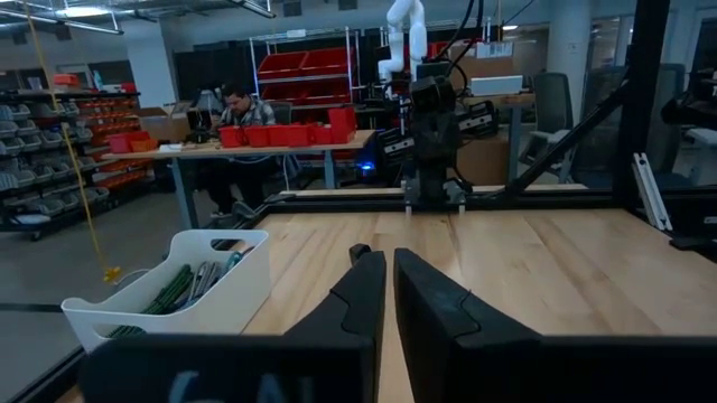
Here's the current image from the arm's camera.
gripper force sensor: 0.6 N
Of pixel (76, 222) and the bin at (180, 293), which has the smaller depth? The bin at (180, 293)
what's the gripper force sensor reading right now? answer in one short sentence the gripper force sensor reads 0.6 N.
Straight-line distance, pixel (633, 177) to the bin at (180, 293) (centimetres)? 79.0 cm
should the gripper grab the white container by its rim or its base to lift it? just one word rim
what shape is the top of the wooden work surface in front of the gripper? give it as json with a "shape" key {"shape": "rectangular"}
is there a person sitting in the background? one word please yes
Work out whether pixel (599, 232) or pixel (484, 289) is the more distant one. Pixel (599, 232)
